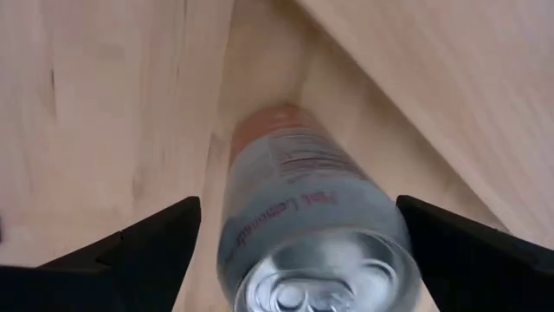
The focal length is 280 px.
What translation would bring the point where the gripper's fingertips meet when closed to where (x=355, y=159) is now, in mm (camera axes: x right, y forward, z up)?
(47, 91, 18)

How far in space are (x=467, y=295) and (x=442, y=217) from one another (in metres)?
0.021

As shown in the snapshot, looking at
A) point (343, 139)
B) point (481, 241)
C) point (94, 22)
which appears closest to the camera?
point (481, 241)

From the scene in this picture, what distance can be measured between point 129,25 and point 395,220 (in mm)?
164

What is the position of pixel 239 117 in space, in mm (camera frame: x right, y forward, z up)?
(-23, 180, 26)

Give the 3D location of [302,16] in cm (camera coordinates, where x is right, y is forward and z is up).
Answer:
(1.6, 16.1, 8.2)

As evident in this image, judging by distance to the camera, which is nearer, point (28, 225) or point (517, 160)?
point (517, 160)

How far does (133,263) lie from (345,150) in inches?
6.20

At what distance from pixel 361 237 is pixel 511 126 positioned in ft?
0.465

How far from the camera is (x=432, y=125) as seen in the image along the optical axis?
15.2 cm

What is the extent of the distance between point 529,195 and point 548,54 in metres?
0.087

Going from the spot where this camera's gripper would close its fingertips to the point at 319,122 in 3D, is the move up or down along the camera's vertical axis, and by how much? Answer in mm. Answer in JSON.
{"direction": "up", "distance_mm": 42}

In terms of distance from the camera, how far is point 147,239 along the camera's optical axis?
71mm

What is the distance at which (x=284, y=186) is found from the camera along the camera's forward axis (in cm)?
8.8

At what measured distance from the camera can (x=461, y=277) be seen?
0.075m

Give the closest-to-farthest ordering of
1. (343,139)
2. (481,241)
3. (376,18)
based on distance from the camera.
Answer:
(481,241) → (376,18) → (343,139)

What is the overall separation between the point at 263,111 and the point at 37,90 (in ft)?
0.434

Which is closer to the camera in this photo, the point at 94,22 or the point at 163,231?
the point at 163,231

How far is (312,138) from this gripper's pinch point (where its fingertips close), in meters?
0.035

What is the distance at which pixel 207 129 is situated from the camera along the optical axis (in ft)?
0.592

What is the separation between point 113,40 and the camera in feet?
0.511

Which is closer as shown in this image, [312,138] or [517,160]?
[312,138]

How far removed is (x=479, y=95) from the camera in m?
0.147

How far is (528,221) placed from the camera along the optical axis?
0.185 metres

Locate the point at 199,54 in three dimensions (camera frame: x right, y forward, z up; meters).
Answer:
(-0.044, 0.163, 0.060)

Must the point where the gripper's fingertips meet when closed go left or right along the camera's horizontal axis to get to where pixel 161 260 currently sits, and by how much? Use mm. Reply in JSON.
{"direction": "left", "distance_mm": 42}

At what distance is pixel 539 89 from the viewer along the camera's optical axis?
14.9 cm
